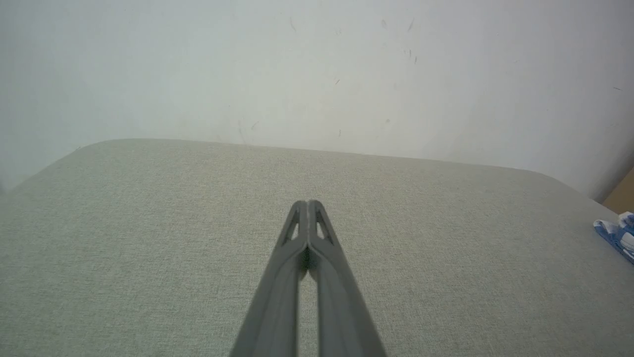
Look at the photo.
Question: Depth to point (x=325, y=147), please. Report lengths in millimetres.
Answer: Approx. 688 millimetres

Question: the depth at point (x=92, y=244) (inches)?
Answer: Approx. 9.3 inches

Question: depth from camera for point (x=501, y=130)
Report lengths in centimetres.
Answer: Approx. 70.4 centimetres

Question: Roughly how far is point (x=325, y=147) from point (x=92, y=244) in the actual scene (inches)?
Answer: Approx. 21.1 inches

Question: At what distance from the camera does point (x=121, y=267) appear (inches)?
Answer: Approx. 8.7 inches

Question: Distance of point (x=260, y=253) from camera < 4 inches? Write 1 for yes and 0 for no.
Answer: 0

